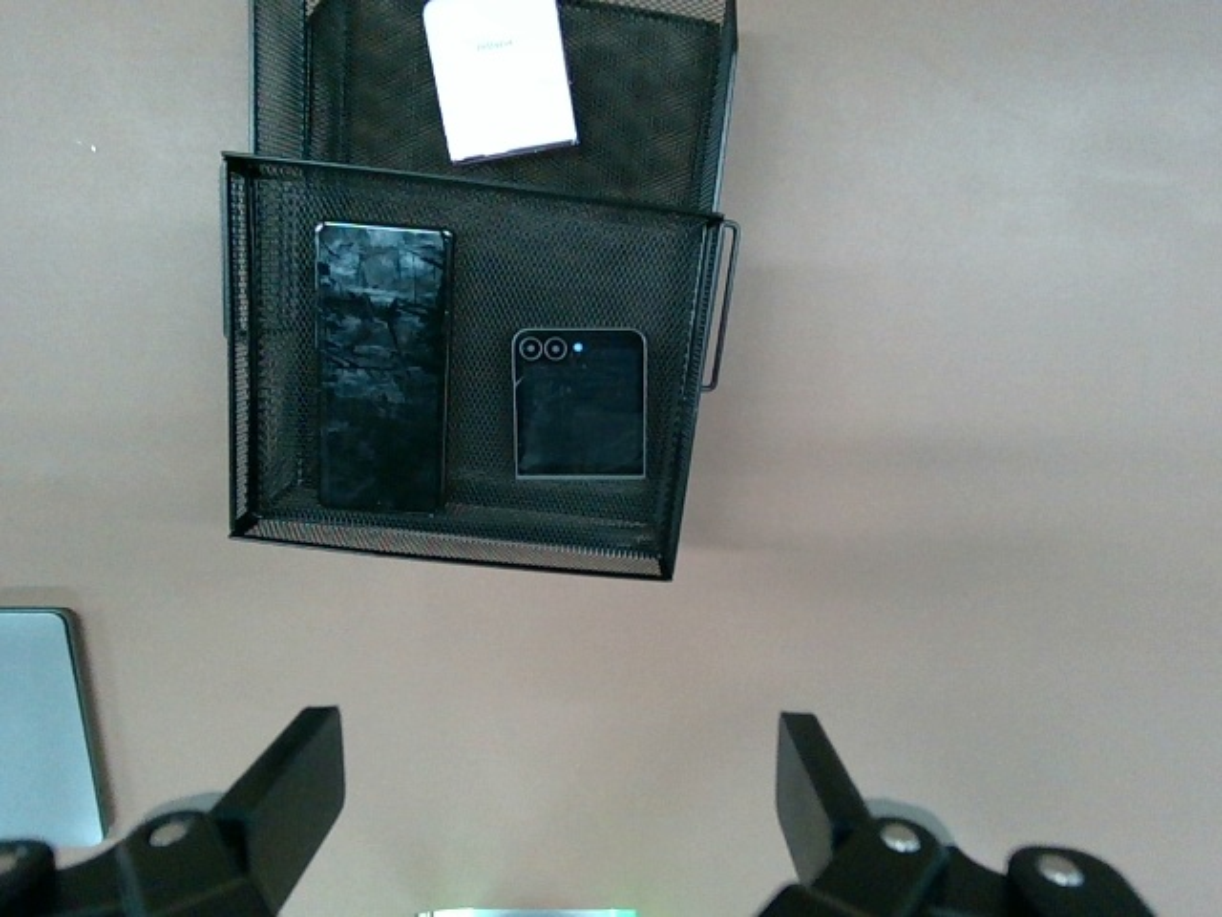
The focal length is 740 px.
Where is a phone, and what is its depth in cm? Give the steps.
Pixel: (384, 276)
Edge pixels: (383, 226), (383, 511)
Size in pixels = 511 - 226 = 285 px
Actual size ≈ 15.3 cm
Distance from the camera = focal length × actual size / size in pixels = 740 × 15.3 / 285 = 39.7 cm
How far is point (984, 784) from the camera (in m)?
0.630
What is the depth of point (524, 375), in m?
0.394
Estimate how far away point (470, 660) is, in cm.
59.0
